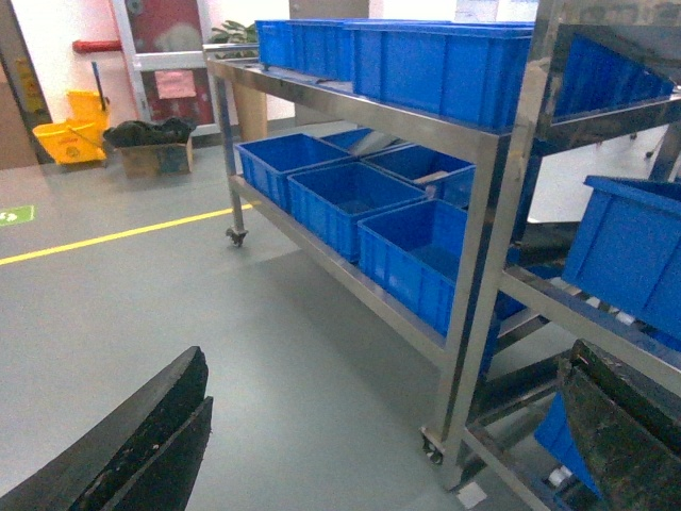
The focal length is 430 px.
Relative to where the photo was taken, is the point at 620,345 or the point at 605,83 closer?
the point at 620,345

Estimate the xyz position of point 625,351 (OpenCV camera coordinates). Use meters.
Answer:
(0.374, 0.117, 0.580)

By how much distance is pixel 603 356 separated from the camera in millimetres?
89

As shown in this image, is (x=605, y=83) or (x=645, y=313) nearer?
(x=645, y=313)

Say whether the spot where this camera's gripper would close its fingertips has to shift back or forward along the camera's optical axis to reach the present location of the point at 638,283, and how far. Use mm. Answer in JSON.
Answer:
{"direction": "forward", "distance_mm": 506}

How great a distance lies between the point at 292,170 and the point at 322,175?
121 mm

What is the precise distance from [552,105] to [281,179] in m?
1.114

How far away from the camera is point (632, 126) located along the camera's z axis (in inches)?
36.80

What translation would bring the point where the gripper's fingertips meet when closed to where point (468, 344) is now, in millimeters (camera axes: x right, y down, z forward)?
(230, 136, 763)

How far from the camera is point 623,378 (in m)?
0.082

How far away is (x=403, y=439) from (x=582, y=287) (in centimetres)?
76.0

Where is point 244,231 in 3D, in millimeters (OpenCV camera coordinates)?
(-531, -172, 2152)

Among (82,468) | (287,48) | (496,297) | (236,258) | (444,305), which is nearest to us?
(82,468)

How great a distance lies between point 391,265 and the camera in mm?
1143

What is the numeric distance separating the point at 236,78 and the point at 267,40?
0.214m

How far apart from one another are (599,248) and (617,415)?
2.162 ft

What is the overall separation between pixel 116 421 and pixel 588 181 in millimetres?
710

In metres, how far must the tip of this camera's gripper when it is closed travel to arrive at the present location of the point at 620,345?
0.611

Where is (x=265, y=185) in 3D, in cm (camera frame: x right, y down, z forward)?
(-34.5, -32.6, 174.6)

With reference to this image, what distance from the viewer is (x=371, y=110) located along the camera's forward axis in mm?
959

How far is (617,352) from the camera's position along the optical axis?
0.589 m

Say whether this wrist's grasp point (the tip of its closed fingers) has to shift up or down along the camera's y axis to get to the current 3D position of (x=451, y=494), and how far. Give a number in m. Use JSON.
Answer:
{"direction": "down", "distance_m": 0.570}

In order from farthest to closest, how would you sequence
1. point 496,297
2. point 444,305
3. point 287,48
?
1. point 287,48
2. point 444,305
3. point 496,297

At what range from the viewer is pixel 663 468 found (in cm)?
7.3

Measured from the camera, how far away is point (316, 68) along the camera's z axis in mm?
1413

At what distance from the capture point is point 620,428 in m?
0.082

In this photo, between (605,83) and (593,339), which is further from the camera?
(605,83)
